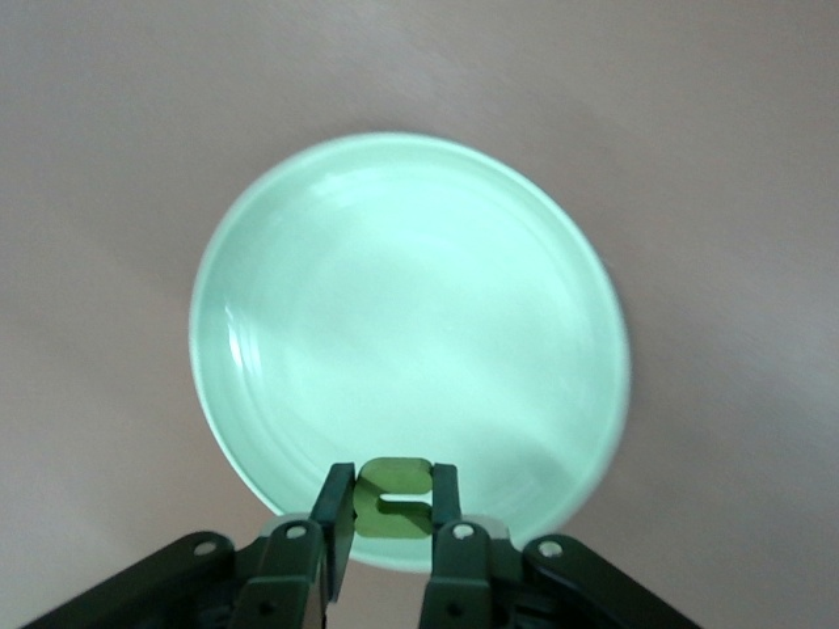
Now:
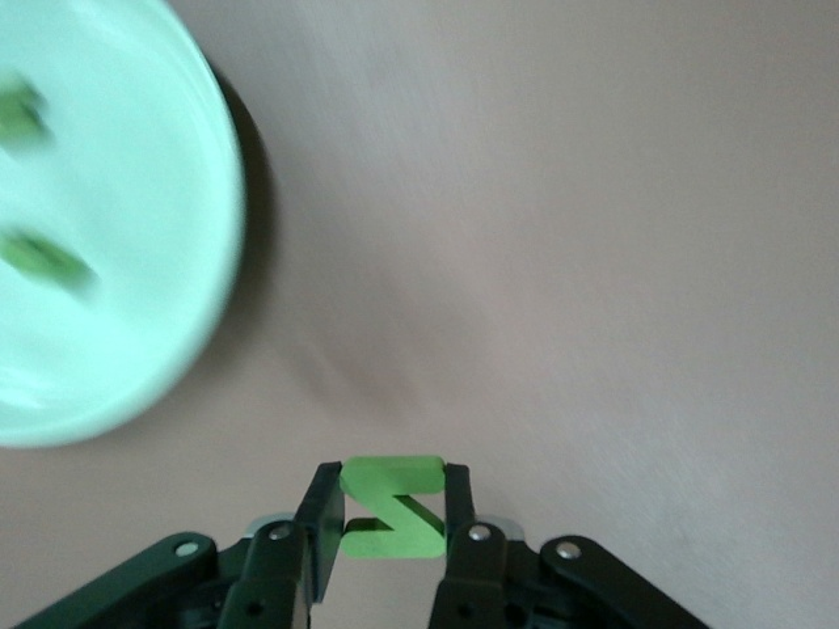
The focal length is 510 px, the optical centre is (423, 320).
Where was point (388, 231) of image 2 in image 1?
[736, 276]
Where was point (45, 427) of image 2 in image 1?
hidden
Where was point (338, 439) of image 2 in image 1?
[734, 479]
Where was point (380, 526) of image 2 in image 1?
moved
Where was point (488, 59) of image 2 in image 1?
[807, 67]
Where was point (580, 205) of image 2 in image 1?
out of view
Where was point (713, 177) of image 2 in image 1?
out of view
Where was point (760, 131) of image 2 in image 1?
out of view
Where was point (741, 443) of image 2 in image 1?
out of view
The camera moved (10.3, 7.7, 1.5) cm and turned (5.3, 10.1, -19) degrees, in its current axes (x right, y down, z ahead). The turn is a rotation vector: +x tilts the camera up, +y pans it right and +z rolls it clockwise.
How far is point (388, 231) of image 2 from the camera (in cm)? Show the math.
Match in image 1: (736, 276)
Lens distortion: small
Corrected for the turn = (736, 276) rotated by (-5.3, -10.1, 19) degrees = (616, 406)
Parallax in x = 616 − 388 = 228 px
Pixels from centre = 616 − 423 = 193 px
Depth = (focal length × move right − pixels from centre × move ahead) / parallax = (510 × 10.3 − 193 × 1.5) / 228 = (5253 − 289.5) / 228 = 4963.5 / 228 = 21.8 cm
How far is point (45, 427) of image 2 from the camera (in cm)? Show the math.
Match in image 1: hidden, so can't triangulate
Depth by eye ≈ 21.0 cm
